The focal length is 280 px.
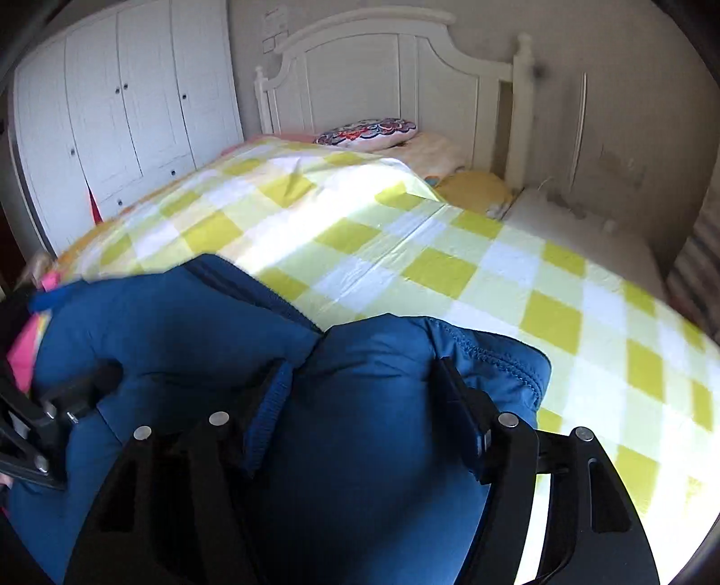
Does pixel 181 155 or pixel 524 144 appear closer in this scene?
pixel 524 144

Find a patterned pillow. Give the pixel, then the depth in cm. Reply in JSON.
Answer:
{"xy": [369, 132], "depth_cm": 78.4}

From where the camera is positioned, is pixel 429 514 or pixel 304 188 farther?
pixel 304 188

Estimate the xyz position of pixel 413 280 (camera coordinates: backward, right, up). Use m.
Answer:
(-0.259, 0.047, 0.018)

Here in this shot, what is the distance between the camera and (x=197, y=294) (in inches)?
5.32

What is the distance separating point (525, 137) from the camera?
0.71 meters

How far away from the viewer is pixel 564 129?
2.014ft

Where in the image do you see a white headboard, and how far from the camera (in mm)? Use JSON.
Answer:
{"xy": [383, 77], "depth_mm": 898}

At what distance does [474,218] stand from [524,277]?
123 mm

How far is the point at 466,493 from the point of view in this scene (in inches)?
2.85

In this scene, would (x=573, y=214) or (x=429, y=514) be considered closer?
(x=429, y=514)

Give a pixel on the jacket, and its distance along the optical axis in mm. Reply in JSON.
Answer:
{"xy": [360, 450], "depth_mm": 84}

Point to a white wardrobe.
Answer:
(117, 104)

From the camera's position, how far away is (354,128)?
0.86 meters

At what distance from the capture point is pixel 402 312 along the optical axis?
9.09 inches

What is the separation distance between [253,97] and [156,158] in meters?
0.83

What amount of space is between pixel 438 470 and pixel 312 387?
58 mm

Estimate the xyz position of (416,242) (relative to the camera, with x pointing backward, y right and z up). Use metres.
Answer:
(-0.303, 0.059, 0.064)

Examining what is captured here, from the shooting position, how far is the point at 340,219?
0.35 meters

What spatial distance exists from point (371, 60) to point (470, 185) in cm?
73.3

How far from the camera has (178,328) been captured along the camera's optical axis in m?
0.12
